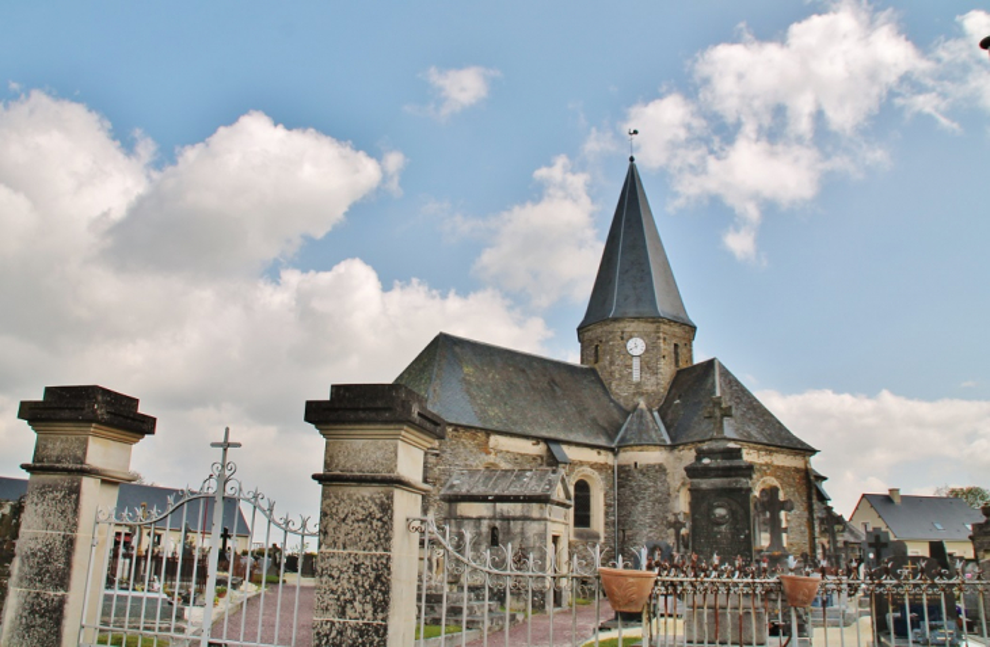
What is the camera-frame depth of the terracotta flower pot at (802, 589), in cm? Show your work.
Edges: (779, 579), (821, 579)
True size across the line of sight ~ 36.1 cm
Size in pixels = 821 - 779 = 42 px
Focal length ~ 780 px
Depth = focal length * true size / size in pixels = 780 * 36.1 / 42 = 670.4 cm
